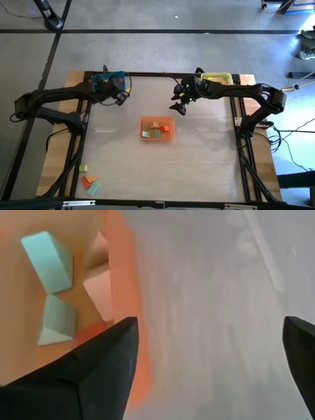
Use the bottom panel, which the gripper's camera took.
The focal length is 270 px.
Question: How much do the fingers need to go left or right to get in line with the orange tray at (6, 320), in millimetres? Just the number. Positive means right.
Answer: -162

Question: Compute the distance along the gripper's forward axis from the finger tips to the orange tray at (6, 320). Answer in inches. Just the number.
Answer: 4.5

